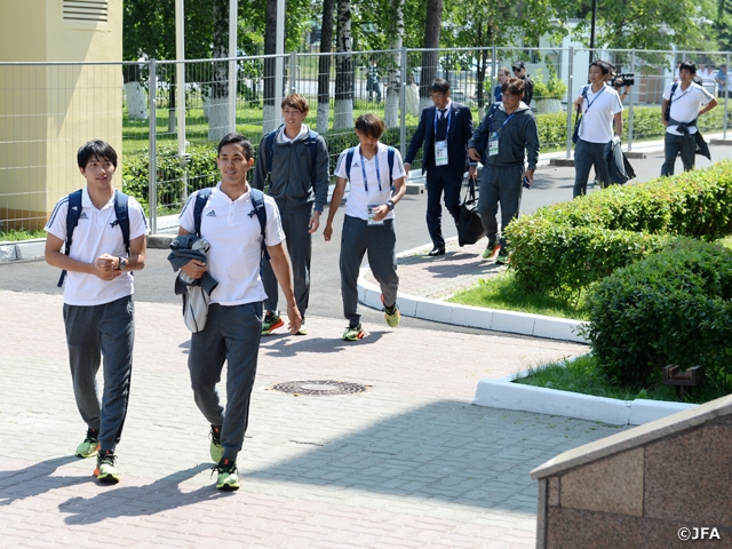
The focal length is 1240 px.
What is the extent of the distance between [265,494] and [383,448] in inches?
39.9

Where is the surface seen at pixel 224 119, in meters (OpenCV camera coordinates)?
(-1.99, -2.18, 17.50)

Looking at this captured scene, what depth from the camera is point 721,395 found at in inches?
293

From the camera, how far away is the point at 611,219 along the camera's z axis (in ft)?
38.0

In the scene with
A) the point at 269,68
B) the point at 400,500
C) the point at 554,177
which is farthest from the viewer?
the point at 554,177

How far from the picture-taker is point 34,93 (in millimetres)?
14898

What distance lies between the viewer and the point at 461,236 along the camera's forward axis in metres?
13.4

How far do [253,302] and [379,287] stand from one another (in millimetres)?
5493

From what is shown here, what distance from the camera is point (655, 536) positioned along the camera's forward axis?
4.59m

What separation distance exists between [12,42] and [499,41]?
19.9m

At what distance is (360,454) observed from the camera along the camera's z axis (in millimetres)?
6844

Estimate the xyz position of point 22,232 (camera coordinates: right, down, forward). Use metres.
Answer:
(-4.14, -0.50, 14.98)

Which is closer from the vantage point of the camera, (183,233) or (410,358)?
(183,233)

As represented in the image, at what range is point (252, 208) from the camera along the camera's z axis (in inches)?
247

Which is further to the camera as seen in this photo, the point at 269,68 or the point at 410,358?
the point at 269,68

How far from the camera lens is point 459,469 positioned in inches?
259

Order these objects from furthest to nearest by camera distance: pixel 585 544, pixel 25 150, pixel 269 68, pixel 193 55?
pixel 193 55 → pixel 269 68 → pixel 25 150 → pixel 585 544

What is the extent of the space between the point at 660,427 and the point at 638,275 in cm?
352

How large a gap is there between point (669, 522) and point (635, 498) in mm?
150

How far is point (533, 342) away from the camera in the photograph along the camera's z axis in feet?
32.6

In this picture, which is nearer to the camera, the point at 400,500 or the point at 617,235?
the point at 400,500

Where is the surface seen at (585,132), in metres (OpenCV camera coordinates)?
(2.60, -1.69, 14.74)

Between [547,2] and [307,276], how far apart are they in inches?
973
